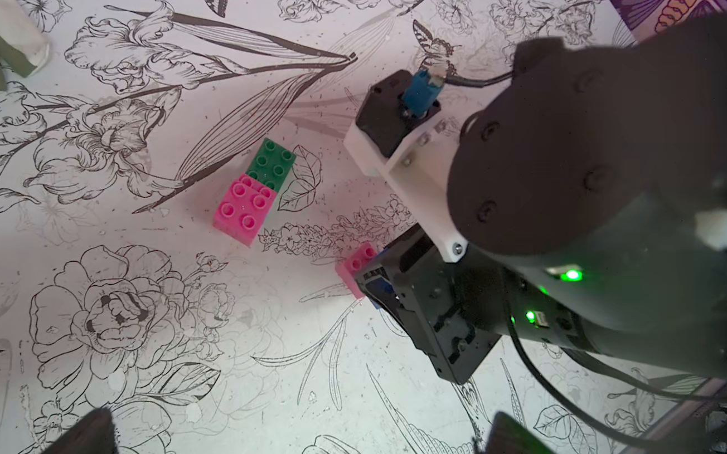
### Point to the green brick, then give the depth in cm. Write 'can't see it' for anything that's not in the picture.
column 272, row 161, 30.7 centimetres

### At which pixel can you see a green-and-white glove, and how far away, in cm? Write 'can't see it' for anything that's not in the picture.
can't see it

